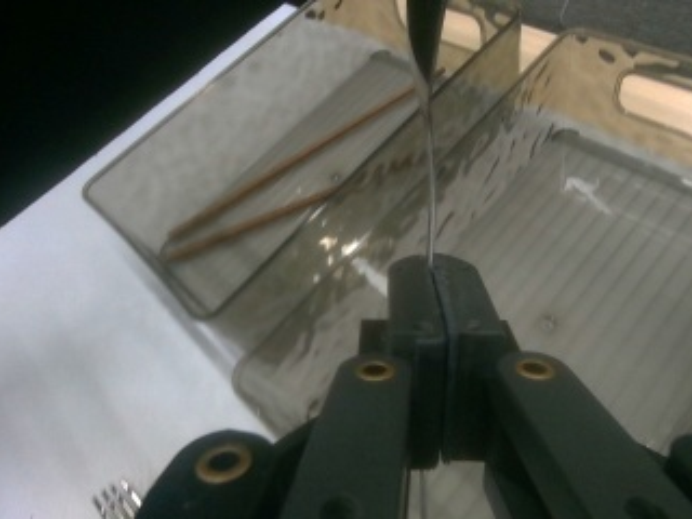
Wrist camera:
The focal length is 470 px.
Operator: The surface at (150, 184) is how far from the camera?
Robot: 34.0 cm
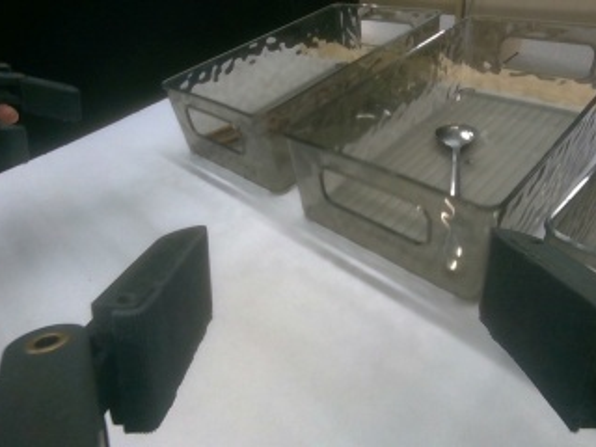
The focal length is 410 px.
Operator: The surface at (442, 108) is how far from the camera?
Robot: 41.6 cm
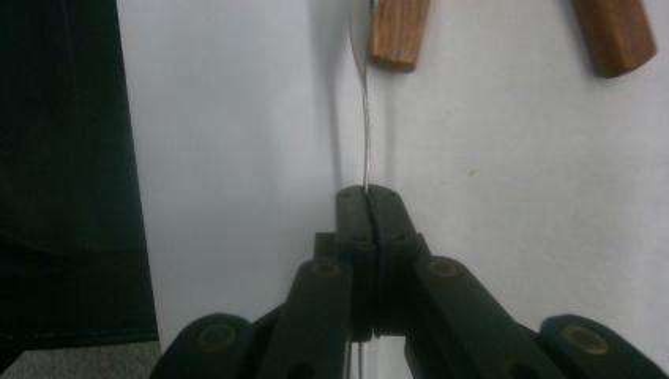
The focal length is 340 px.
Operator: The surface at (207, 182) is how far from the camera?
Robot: 11.9 cm
